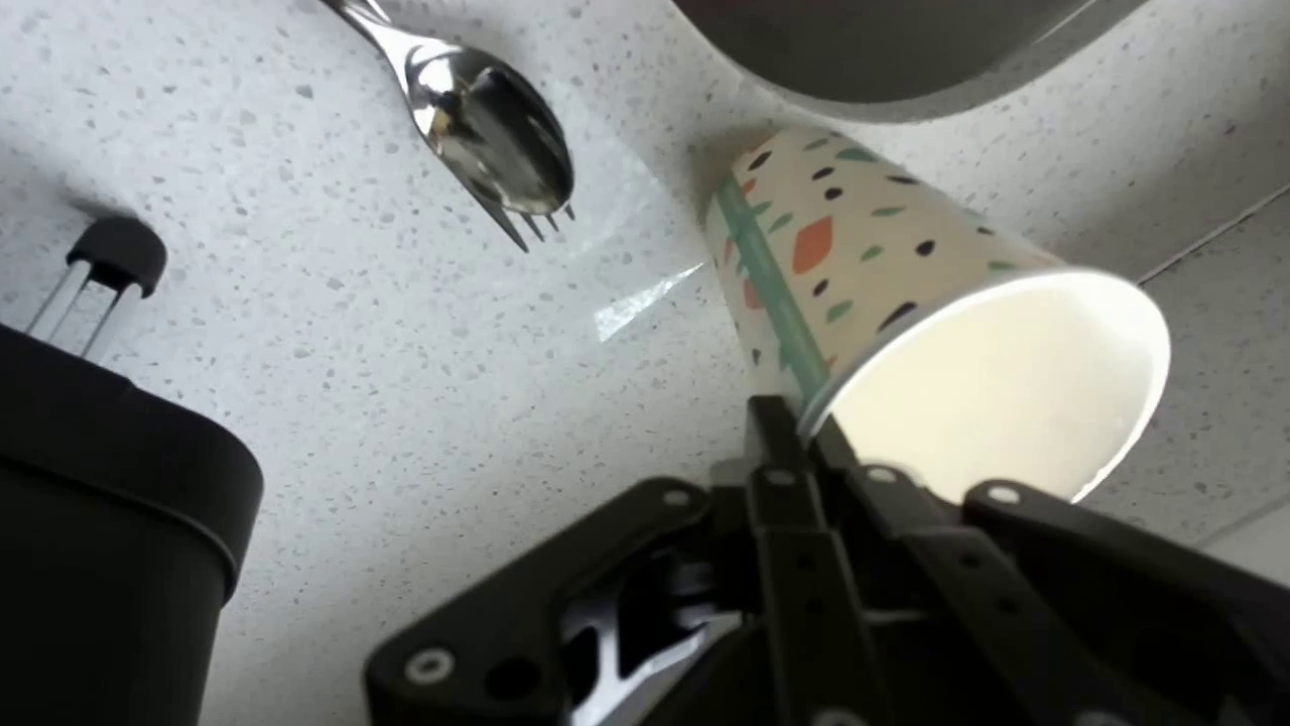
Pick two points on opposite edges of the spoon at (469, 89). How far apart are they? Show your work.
Physical size ≈ 2.7 cm
Edges: (421, 133), (502, 60)
Size in the image = √((502 − 421)² + (133 − 60)²) = 109 px
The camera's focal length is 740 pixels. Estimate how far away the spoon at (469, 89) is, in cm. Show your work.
Depth = focal length × physical size ÷ size in the image = 740 × 2.7 ÷ 109 = 18.3 cm
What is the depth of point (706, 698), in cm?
8.3
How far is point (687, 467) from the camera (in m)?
0.329
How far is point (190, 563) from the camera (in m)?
0.158
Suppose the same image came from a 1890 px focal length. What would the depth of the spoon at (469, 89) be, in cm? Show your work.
Depth = focal length × physical size ÷ size in the image = 1890 × 2.7 ÷ 109 = 46.8 cm
